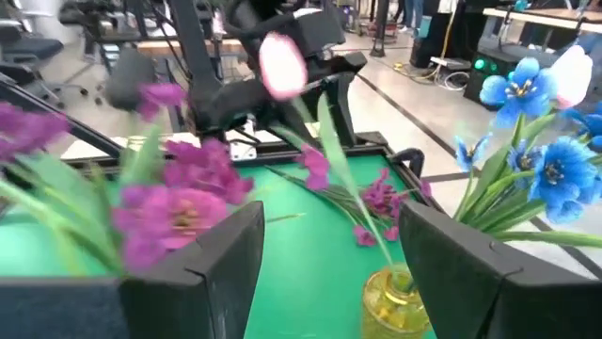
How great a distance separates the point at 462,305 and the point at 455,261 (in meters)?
0.01

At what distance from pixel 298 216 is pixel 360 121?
2.31m

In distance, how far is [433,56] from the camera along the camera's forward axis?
374.8 cm

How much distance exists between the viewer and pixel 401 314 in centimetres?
28.0

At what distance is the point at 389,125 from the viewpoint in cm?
265.3

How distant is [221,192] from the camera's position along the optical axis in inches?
7.09

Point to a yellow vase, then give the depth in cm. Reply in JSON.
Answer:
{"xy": [400, 300], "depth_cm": 28.0}

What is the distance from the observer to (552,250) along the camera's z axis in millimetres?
1496

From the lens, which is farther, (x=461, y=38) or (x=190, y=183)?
(x=461, y=38)

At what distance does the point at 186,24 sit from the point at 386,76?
3.61m

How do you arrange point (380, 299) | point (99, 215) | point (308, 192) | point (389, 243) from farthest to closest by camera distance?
1. point (308, 192)
2. point (389, 243)
3. point (380, 299)
4. point (99, 215)

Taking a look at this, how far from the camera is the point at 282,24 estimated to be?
27.8 cm

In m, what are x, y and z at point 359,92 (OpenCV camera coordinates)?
(0.653, -0.812, 3.318)

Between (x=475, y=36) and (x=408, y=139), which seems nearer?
(x=408, y=139)

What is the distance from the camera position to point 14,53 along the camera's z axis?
2.66 m

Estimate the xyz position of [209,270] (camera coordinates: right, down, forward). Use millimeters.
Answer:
(-18, 21, 61)

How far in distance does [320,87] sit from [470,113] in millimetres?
3007

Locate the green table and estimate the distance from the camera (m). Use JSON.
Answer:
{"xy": [301, 254], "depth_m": 0.444}

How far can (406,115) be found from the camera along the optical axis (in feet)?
9.39

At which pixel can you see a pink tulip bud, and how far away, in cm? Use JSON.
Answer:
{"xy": [281, 64], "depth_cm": 23.5}
